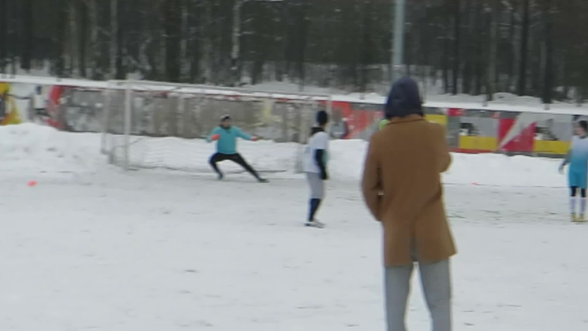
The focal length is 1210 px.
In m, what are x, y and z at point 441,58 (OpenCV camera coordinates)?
(4.47, -3.24, 36.70)

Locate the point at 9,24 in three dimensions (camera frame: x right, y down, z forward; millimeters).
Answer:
(-9067, -4502, 40316)

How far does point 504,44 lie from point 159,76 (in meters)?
11.4

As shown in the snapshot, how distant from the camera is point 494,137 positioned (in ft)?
103

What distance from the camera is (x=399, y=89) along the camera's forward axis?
7.07m

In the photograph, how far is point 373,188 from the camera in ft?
23.5

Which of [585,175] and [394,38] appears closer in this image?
[585,175]

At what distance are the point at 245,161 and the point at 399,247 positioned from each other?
1957cm

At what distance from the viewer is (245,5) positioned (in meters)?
39.3

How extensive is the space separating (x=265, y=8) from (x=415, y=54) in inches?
200

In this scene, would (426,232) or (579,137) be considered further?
(579,137)

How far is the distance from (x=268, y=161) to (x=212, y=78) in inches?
487

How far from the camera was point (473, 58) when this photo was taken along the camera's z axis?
37.0 metres

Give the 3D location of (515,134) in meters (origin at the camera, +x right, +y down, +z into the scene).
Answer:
(5.78, -0.81, 31.43)

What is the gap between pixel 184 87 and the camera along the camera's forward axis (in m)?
27.8

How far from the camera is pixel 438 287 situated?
702 centimetres

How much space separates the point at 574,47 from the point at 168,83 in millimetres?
12552

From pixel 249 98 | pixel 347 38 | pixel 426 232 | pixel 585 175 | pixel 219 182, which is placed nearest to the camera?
pixel 426 232

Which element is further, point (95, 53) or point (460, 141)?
point (95, 53)

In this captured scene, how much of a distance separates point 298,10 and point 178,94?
8956 mm

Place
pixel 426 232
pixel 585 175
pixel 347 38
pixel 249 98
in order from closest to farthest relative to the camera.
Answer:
pixel 426 232 < pixel 585 175 < pixel 249 98 < pixel 347 38

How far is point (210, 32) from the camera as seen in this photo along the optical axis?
40.7 meters

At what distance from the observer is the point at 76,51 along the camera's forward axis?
40774 millimetres
